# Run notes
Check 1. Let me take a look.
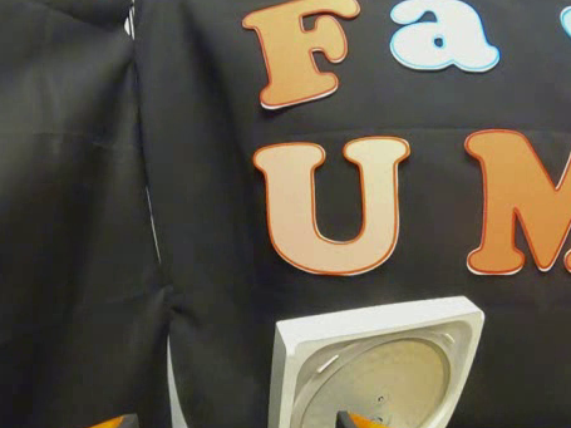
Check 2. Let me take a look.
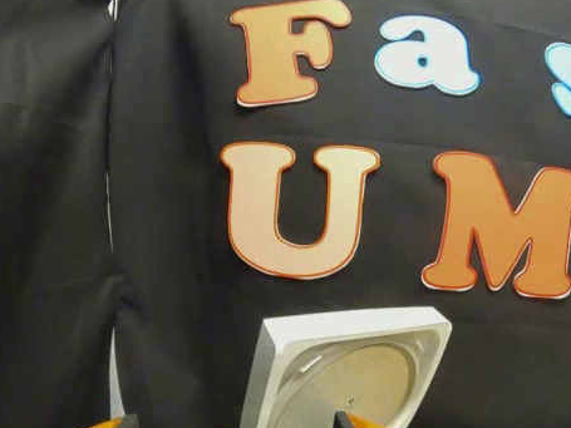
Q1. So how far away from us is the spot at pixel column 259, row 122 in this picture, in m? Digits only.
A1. 0.867

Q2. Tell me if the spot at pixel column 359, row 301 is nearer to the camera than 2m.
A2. Yes.

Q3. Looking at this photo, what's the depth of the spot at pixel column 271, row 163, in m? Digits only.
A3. 0.854

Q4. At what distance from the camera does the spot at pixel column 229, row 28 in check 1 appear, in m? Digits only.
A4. 0.922

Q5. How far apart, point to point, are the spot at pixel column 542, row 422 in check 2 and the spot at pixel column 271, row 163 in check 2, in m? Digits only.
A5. 0.941

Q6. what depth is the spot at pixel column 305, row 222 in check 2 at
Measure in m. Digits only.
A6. 0.837

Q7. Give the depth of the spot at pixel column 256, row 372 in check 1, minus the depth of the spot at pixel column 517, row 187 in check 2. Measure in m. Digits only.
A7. 0.196

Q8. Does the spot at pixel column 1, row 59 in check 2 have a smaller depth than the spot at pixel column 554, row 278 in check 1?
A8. Yes.

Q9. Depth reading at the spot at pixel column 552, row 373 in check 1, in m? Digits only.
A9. 0.630

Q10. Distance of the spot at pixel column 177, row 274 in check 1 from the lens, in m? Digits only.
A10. 0.945

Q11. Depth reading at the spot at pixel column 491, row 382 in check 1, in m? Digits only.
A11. 0.680

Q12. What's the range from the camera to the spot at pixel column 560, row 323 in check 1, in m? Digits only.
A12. 0.635

